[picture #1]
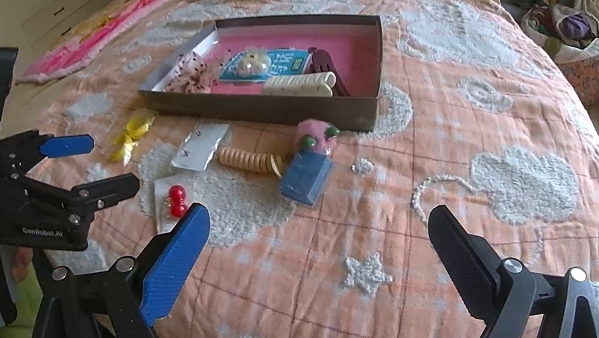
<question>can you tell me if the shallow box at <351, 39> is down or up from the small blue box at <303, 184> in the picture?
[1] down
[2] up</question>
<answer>2</answer>
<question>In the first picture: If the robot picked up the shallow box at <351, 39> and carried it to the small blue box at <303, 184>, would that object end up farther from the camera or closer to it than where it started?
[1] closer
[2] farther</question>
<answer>1</answer>
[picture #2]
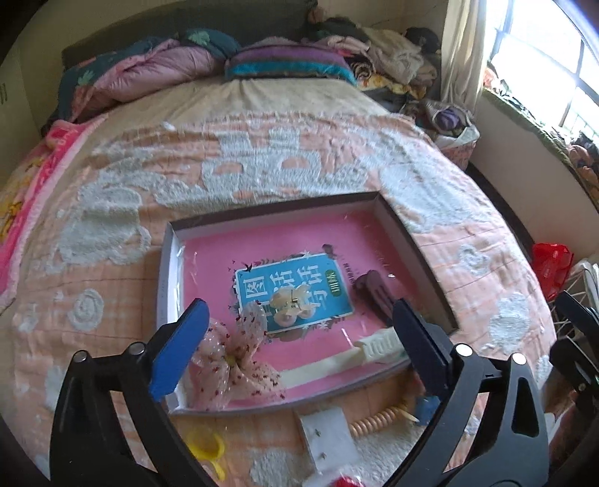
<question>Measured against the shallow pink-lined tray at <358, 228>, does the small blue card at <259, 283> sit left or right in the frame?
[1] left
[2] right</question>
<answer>1</answer>
